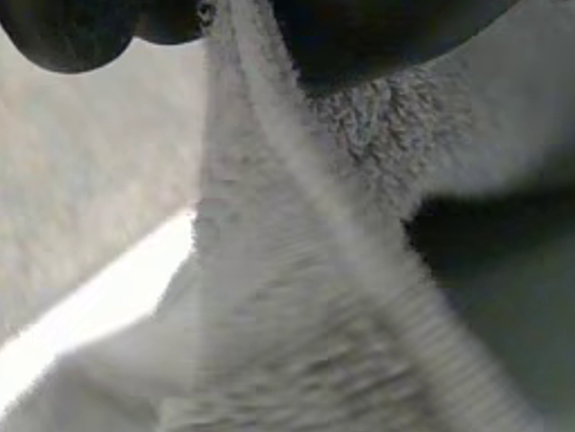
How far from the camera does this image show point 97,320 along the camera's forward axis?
1.732ft

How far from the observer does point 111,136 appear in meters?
0.575

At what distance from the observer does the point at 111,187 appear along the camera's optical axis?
0.578 meters

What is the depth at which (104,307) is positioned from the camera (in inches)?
21.13

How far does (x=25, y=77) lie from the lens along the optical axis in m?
0.545

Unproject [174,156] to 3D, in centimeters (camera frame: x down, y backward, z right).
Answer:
(-4.1, -59.8, -7.8)

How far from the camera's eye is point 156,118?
1.932 ft

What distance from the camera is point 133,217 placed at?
0.586 m

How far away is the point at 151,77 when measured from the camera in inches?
23.04

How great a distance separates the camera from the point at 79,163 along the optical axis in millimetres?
566
